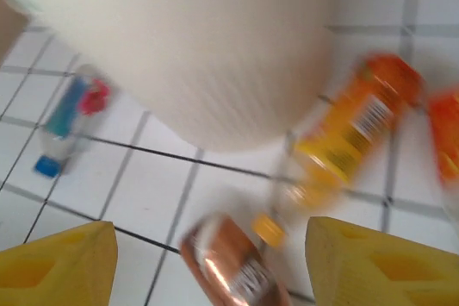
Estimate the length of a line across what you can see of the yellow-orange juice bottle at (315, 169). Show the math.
Physical size ≈ 20.0 cm
Endpoints: (260, 236), (405, 64)
Apparent size = √((405 - 260)² + (236 - 64)²) = 225 px
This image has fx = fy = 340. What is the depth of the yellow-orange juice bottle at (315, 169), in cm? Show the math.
Depth = focal length · physical size / apparent size = 340 · 20.0 / 225 = 30.2 cm
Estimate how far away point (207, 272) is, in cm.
27.8
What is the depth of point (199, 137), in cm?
35.9
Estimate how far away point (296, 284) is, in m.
0.30
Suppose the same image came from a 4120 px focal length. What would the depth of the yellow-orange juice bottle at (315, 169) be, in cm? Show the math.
Depth = focal length · physical size / apparent size = 4120 · 20.0 / 225 = 366.2 cm
